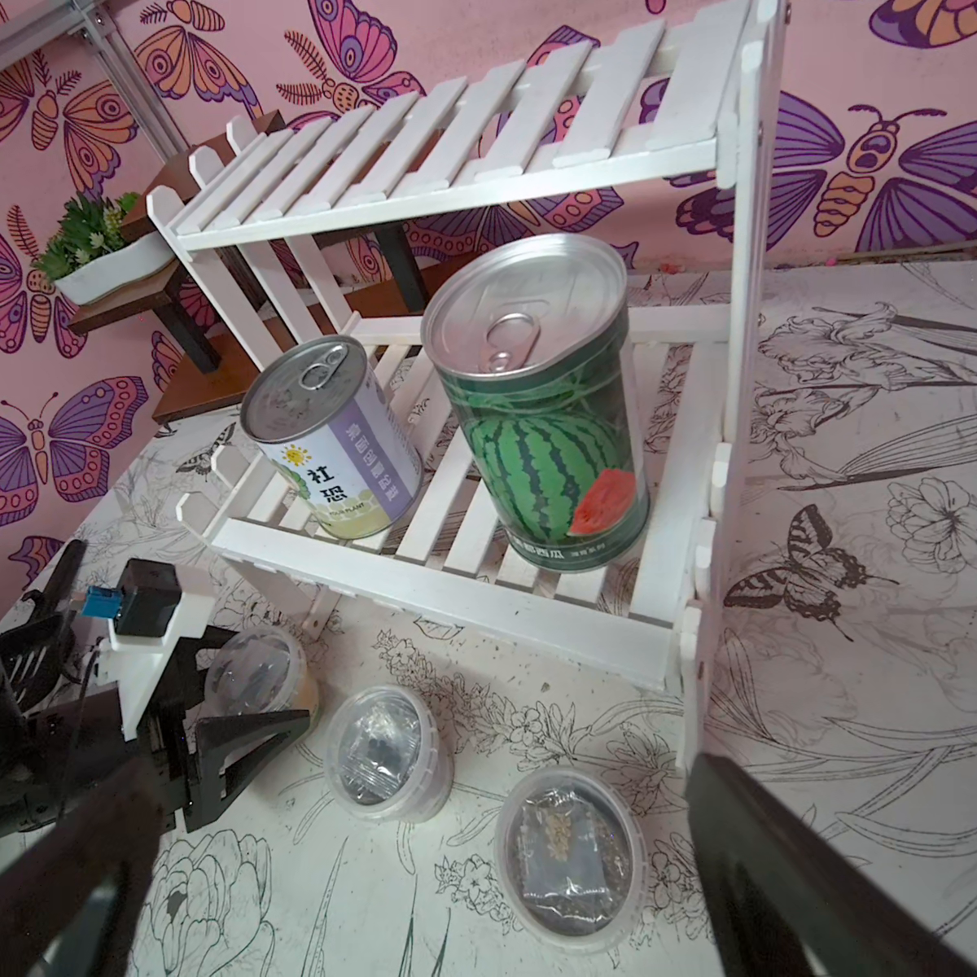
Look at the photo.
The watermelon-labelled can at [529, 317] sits 0.149 m from the gripper's fingertips.
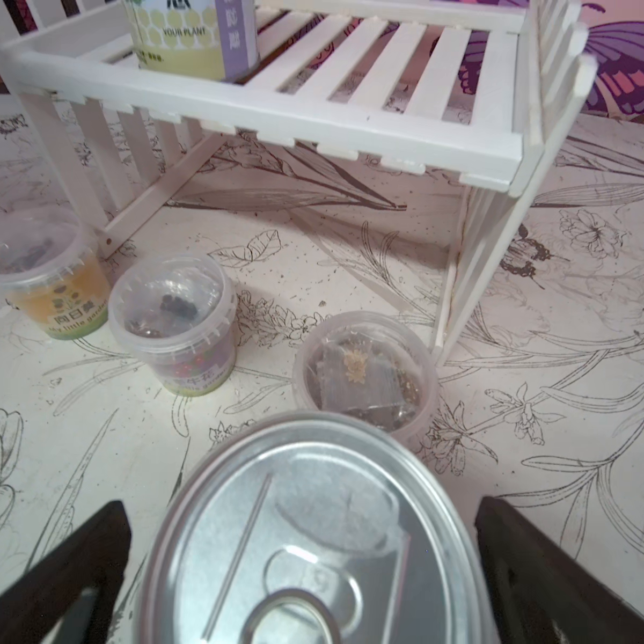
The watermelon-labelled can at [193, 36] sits 0.218 m from the gripper's fingertips.
